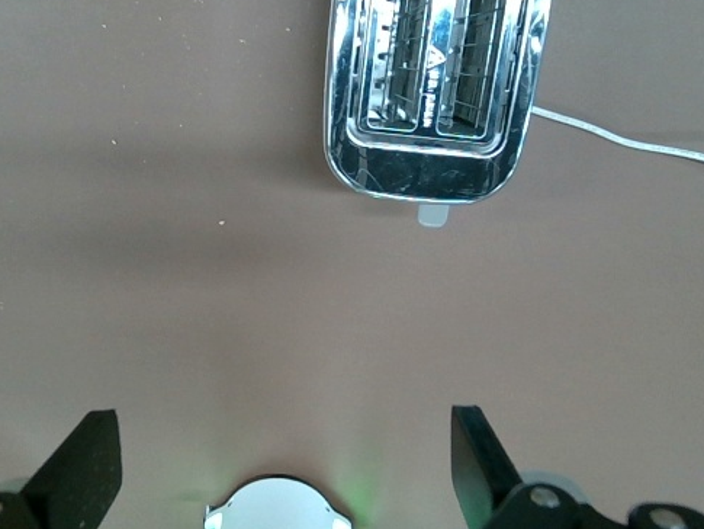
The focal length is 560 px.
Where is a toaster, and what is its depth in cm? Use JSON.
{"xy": [443, 29], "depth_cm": 40.0}
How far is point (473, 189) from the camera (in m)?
0.427
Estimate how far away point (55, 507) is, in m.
0.115
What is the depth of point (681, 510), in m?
0.096
